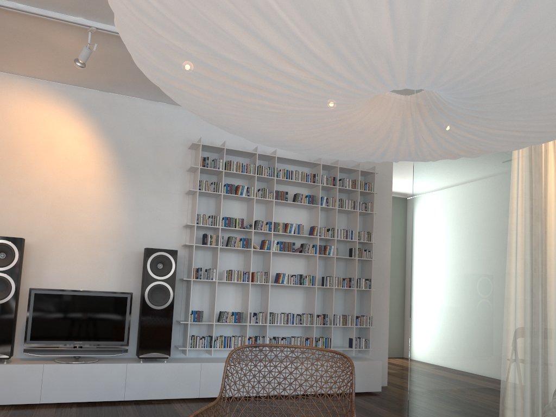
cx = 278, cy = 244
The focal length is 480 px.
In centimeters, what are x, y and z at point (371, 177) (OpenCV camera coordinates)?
(105, -76, 539)

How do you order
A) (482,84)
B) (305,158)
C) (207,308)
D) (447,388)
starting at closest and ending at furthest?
(482,84) → (447,388) → (207,308) → (305,158)

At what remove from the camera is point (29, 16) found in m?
3.29

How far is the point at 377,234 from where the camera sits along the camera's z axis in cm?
554

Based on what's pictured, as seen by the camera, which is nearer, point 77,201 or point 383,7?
point 383,7

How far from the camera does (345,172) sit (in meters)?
5.38

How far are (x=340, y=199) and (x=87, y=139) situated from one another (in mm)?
2588

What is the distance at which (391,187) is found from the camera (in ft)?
18.6

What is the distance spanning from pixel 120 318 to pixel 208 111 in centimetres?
331

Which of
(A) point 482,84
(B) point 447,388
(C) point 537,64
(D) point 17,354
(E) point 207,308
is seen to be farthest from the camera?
(E) point 207,308

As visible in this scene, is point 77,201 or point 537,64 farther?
point 77,201

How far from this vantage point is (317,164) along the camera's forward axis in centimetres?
512

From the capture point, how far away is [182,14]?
917 millimetres

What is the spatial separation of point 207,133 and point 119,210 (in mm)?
1180

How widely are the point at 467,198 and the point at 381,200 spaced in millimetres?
3024

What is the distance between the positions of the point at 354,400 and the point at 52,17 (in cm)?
309

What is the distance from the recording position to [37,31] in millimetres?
3487

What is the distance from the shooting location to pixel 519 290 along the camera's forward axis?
7.35 ft

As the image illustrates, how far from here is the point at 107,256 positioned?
4419mm

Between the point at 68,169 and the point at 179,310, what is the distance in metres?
1.65

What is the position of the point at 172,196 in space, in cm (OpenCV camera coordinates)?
(-103, -47, 469)

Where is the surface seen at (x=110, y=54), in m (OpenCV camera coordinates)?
(-1.32, -1.50, 3.78)

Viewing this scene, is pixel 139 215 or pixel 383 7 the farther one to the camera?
pixel 139 215
